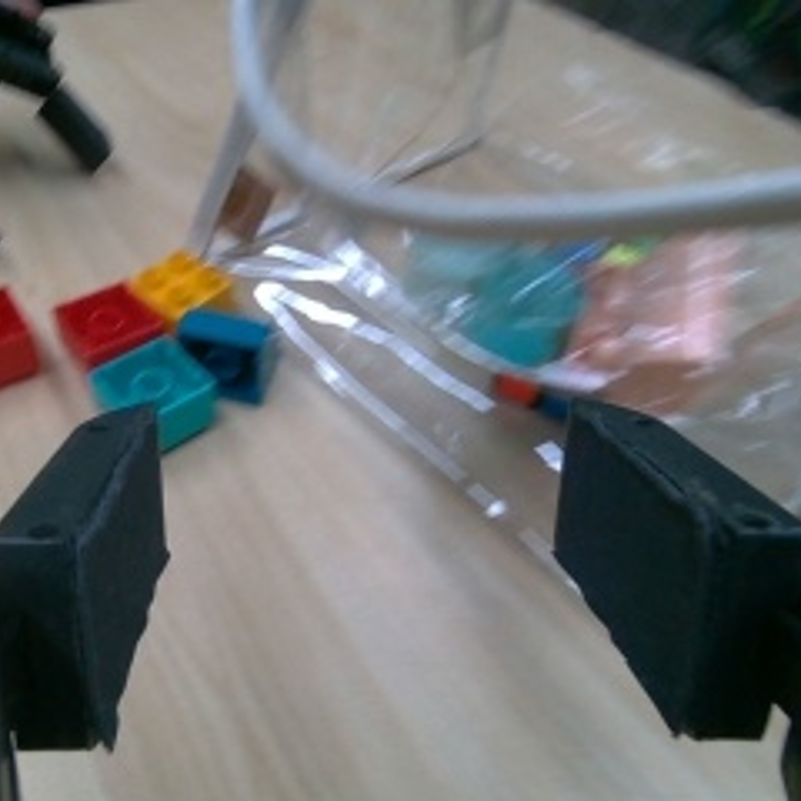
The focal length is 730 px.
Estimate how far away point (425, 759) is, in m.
0.19
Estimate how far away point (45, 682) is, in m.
0.07
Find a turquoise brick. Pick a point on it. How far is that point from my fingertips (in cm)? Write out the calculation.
Where the fingertips would meet: at (360, 443), depth: about 11.2 cm
Turquoise brick: at (155, 375), depth: about 25.3 cm
Forward = object depth - fingertip depth = 25.3 - 11.2 = 14.1 cm
Right of the fingertips: about -6.0 cm
Down from the fingertips: about -1.5 cm
Straight-line distance = sqrt(forward^2 + right^2 + down^2) = sqrt(14.1^2 + (-6.0)^2 + (-1.5)^2) = 15.4 cm
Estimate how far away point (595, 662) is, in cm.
21.2
